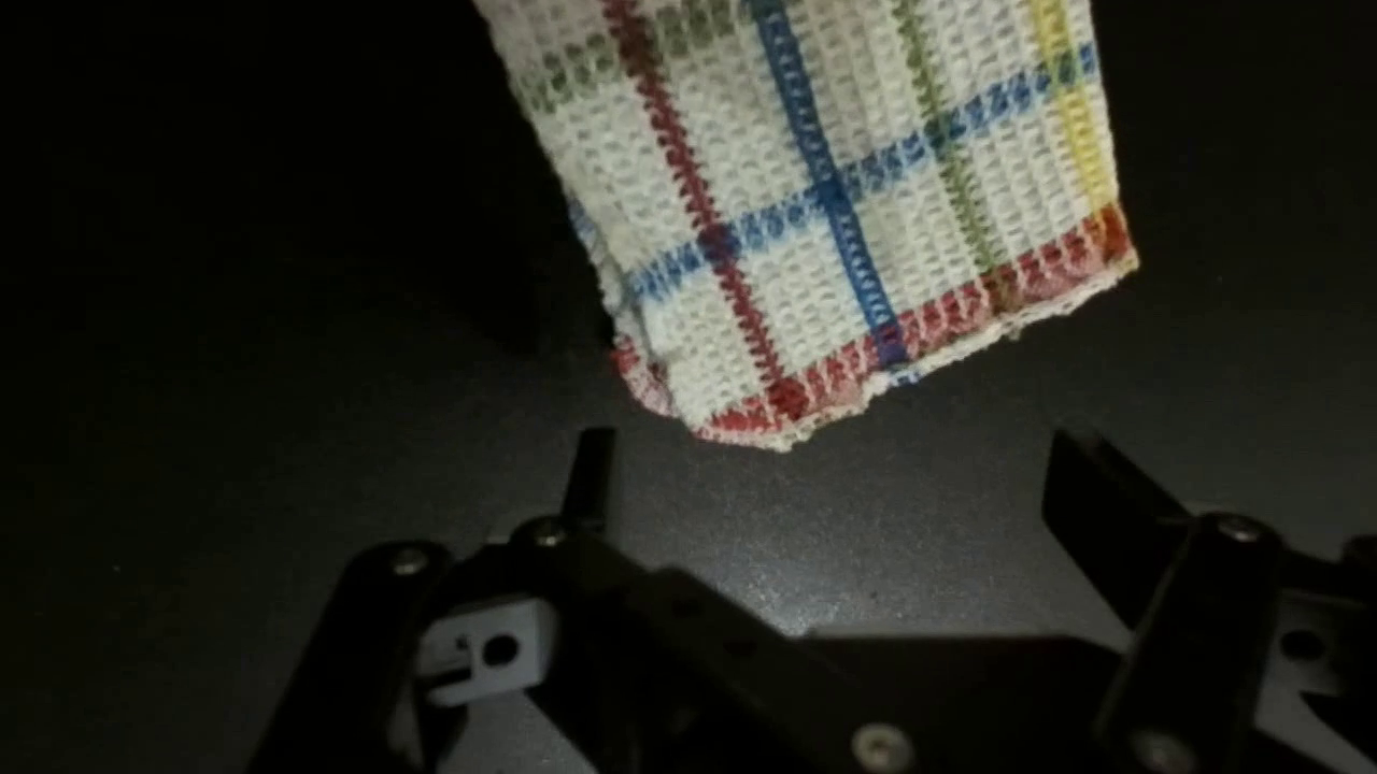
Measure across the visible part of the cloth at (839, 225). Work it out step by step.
True size ≈ 12.8 cm
Opposite edges: (575, 225), (1124, 225)
Size in pixels = 1124 − 575 = 549 px
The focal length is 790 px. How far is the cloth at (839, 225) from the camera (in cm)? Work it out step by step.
Depth = focal length × true size / size in pixels = 790 × 12.8 / 549 = 18.4 cm
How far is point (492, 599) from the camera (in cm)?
11.1
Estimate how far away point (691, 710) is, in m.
0.08
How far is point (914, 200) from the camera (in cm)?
18.3
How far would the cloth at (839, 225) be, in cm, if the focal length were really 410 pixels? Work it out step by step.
Depth = focal length × true size / size in pixels = 410 × 12.8 / 549 = 9.6 cm
